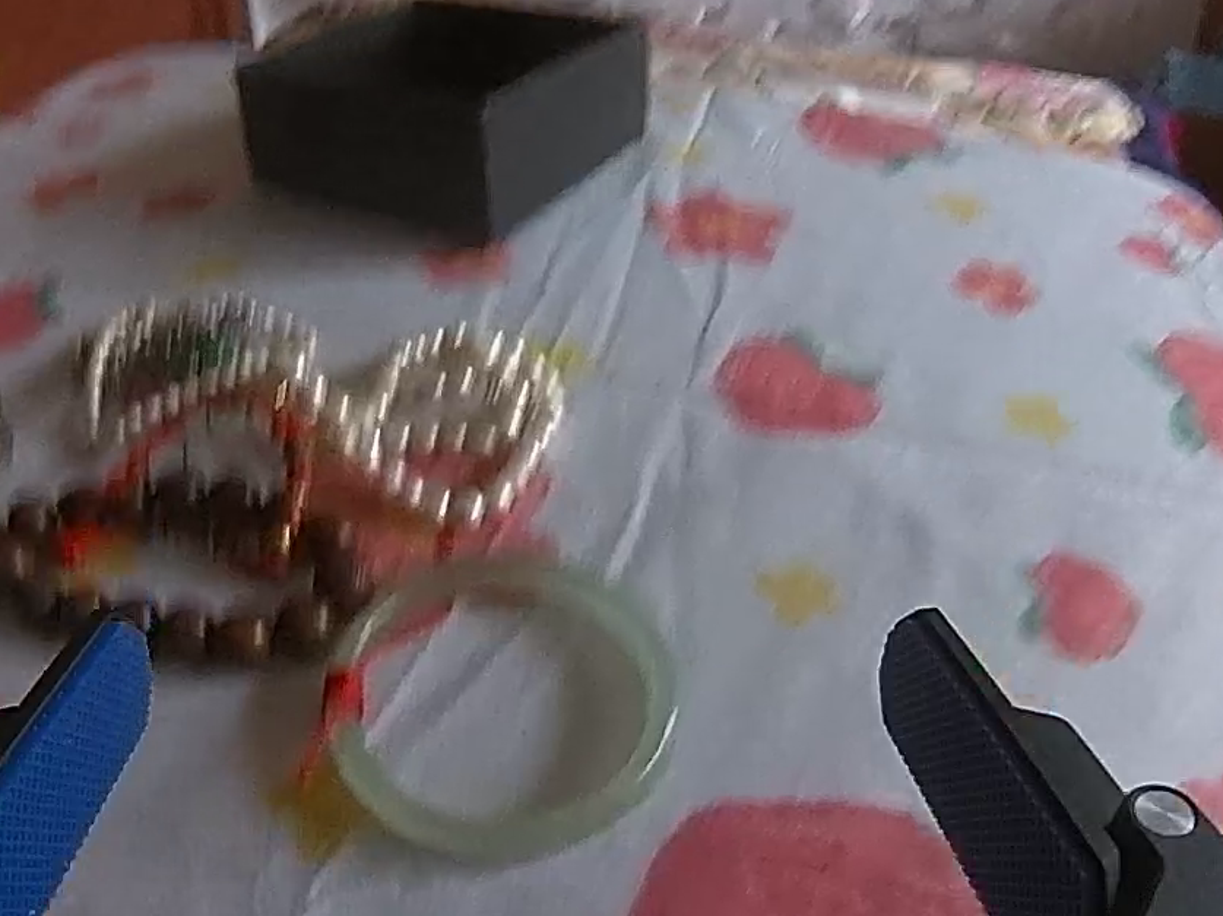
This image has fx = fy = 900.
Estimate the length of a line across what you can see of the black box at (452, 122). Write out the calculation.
Actual size: about 17.0 cm
Endpoints: (240, 109), (640, 135)
Apparent size = sqrt((640 - 240)^2 + (135 - 109)^2) = 401 px
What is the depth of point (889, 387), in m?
0.253
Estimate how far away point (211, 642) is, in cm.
17.9
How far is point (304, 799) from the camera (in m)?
0.157
